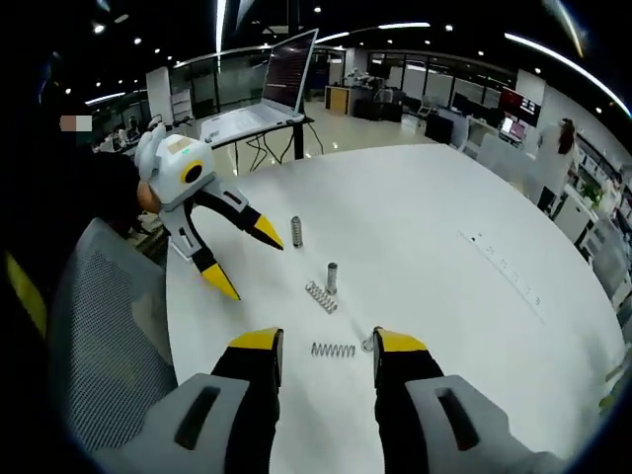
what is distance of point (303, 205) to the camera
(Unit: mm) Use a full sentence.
Point (303, 205) is at a depth of 434 millimeters.
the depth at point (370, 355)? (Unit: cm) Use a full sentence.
From the viewpoint of this photo, point (370, 355) is 22.4 centimeters away.
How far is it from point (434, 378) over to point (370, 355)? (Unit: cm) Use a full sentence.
The estimated distance from point (370, 355) to point (434, 378) is 19.4 centimeters.
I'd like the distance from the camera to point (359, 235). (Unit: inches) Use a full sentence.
Point (359, 235) appears at a camera distance of 14.7 inches.
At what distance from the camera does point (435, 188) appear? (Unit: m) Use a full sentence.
Relative to the camera, point (435, 188) sits at a depth of 0.518 meters.
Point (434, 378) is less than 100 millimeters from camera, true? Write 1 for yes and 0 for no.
1
